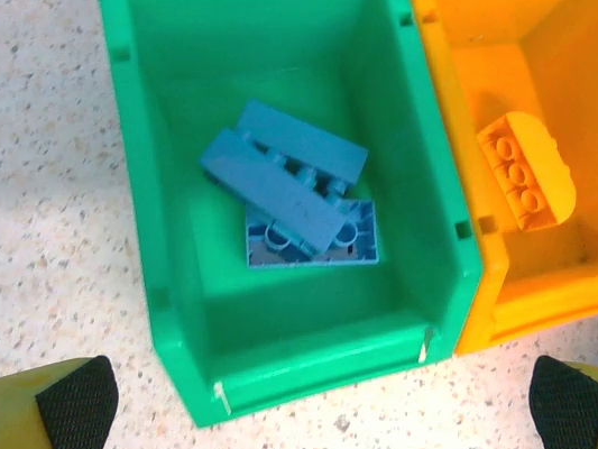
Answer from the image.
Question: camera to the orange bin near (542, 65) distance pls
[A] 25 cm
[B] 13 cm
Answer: A

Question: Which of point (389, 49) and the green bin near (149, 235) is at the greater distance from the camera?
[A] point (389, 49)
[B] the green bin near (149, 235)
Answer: A

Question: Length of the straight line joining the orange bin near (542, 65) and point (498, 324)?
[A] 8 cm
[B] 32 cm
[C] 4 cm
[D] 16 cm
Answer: D

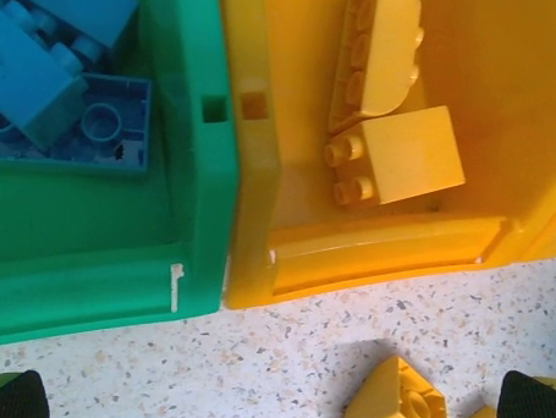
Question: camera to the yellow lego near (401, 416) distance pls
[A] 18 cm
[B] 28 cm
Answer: A

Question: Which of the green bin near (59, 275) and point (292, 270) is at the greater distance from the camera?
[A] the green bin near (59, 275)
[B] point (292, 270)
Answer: B

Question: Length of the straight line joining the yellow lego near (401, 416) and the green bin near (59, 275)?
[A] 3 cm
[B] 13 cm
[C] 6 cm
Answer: B

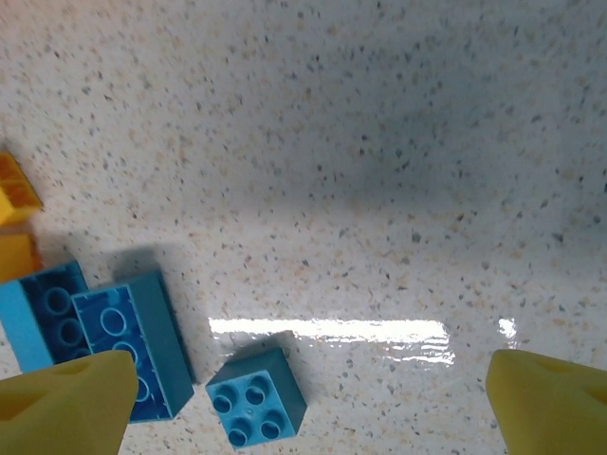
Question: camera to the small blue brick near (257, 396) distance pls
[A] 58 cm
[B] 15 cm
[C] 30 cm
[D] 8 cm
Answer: B

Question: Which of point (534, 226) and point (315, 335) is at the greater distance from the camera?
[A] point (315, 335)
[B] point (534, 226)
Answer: A

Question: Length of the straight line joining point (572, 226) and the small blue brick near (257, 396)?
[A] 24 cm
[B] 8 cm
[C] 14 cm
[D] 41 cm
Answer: C

